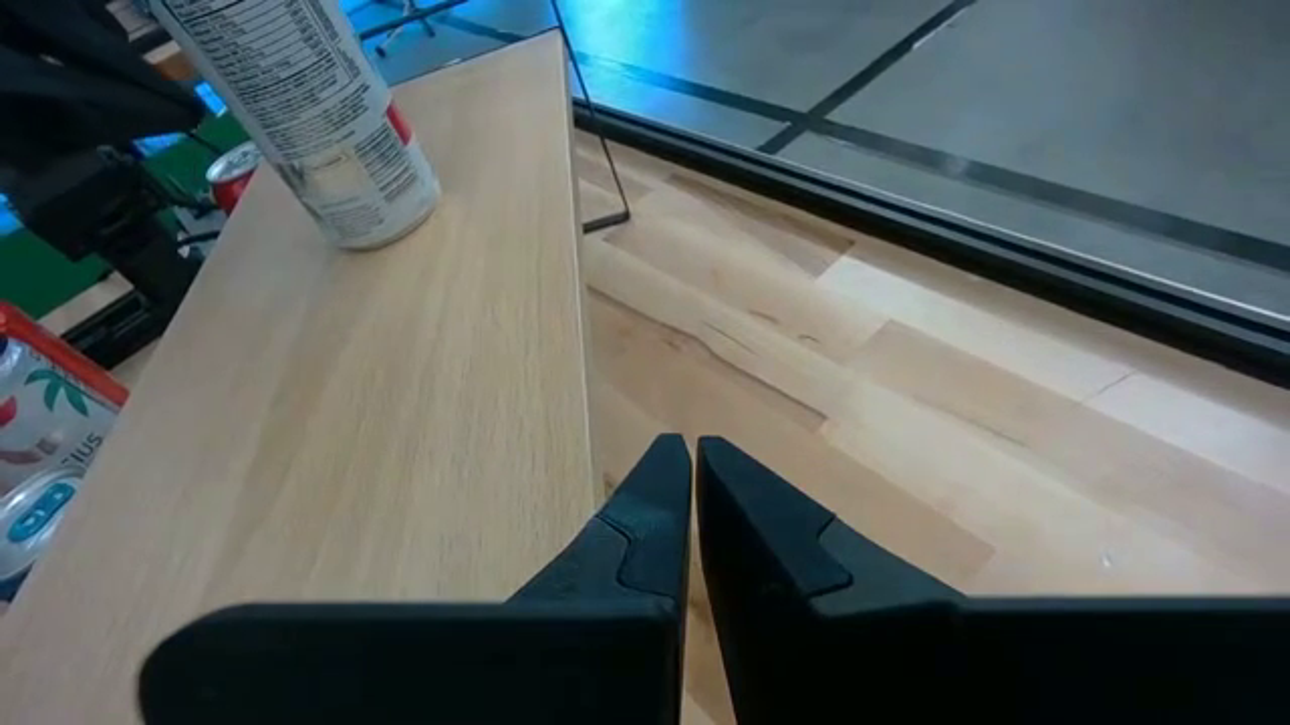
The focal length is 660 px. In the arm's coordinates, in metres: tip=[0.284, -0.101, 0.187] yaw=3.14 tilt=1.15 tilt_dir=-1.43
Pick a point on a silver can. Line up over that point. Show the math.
Silver can: pixel (55, 419)
Spot straight below the gripper: (753, 583)
Error right in the image ≈ -0.334 m
Error up in the image ≈ 0.136 m
Image right, in the arm's axes = (cos(yaw), sin(yaw)) = (cos(3.14), sin(3.14)) = (-1.000, 0.002)
Image up, in the arm's axes = (-sin(yaw), cos(yaw)) = (-0.002, -1.000)
Move = error right × image right + error up × image up = -0.334 × (-1.000, 0.002) + 0.136 × (-0.002, -1.000) = (0.334, -0.137) m
Target = tip + move = (0.284, -0.101) + (0.334, -0.137) = (0.618, -0.238) m
Distance to move = √(0.334² + (-0.137)²) = 0.361 m
Lined up to begin with (within 0.02 m)? 0.361 ≥ 0.02, so no
